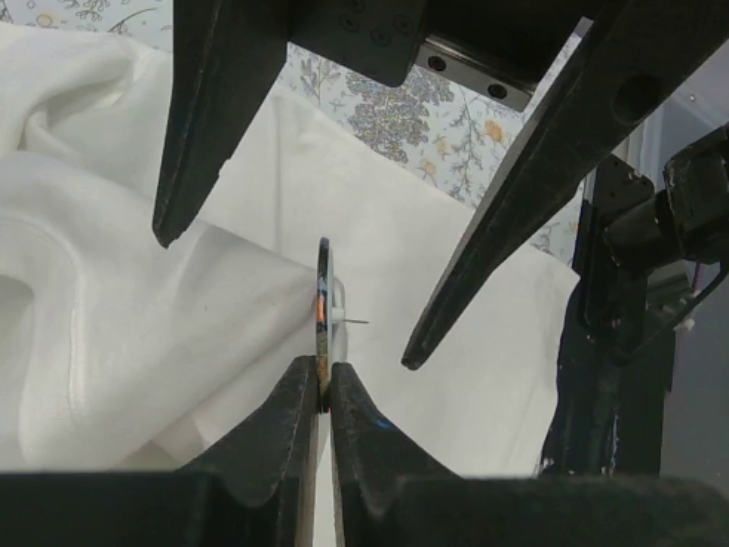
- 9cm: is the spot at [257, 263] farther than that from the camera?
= Yes
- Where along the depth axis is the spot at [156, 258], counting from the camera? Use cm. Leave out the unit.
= 19.6
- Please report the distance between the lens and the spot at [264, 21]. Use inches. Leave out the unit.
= 6.0
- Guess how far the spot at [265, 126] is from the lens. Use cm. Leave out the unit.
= 41.8
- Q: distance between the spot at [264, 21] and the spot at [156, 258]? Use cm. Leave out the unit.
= 8.7
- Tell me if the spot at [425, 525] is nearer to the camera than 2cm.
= No
